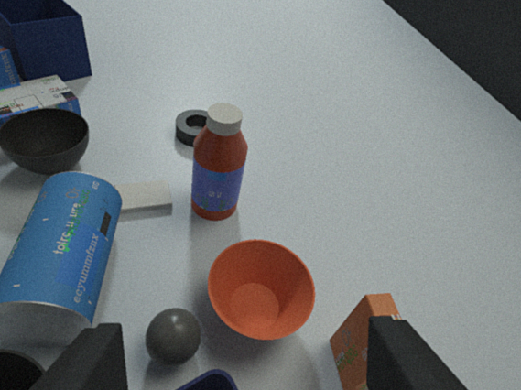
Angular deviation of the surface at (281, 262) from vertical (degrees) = 28
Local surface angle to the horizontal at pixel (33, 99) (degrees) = 0
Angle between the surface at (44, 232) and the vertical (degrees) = 82
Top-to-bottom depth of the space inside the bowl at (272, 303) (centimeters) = 3.7
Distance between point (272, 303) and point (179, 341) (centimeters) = 9.3
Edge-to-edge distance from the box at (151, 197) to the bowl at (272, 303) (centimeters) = 9.5
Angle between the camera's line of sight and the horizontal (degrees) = 46
